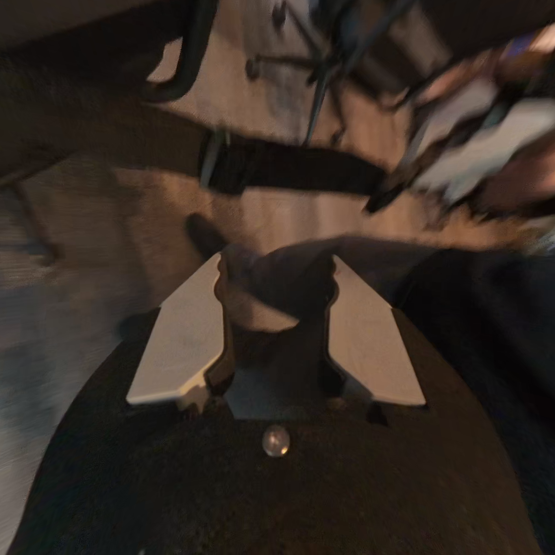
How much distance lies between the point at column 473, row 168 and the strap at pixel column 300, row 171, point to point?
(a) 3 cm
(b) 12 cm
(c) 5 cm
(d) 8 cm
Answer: b
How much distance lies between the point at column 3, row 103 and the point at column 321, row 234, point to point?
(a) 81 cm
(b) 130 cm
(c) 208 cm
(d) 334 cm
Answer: b
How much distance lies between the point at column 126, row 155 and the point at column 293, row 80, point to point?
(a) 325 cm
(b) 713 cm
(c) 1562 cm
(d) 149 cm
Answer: d
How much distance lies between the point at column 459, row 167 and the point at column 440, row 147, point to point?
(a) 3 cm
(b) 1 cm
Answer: a
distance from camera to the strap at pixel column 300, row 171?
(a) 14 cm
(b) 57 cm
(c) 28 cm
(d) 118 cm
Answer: a
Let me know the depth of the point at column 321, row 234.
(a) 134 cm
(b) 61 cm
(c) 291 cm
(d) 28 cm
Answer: a
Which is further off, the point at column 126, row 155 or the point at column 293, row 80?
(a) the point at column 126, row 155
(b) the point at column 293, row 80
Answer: b
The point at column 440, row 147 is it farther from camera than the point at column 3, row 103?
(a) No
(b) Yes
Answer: b
